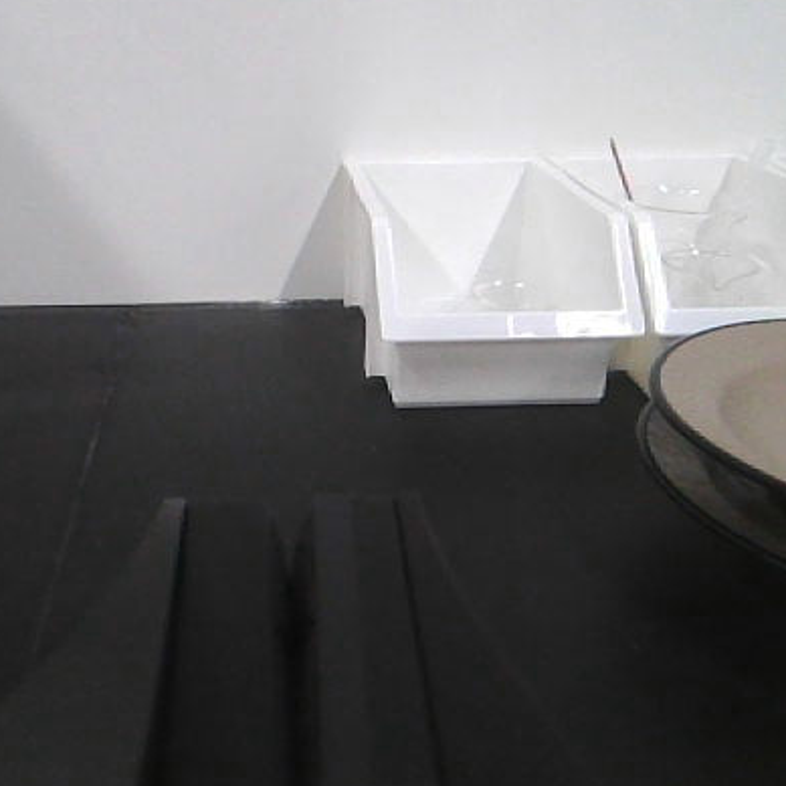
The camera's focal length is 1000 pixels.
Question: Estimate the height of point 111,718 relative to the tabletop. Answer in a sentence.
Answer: It's 21.6 cm up.

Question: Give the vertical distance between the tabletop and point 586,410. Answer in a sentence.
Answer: Its height is 0.0 cm.

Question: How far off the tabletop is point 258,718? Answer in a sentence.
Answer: Its height is 21.2 cm.

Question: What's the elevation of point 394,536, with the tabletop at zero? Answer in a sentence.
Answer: It's 21.2 cm up.

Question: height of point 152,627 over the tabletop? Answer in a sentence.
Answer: It's 21.4 cm up.

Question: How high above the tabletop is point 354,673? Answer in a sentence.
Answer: It's 21.3 cm up.

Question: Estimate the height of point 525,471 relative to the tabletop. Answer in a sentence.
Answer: Its height is 0.0 cm.

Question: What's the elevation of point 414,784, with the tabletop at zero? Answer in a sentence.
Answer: It's 21.4 cm up.

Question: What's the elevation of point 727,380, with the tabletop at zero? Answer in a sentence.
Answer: Its height is 6.4 cm.

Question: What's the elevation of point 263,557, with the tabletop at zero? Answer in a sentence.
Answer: Its height is 21.2 cm.

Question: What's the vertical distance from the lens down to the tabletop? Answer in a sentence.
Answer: It's 27.0 cm up.

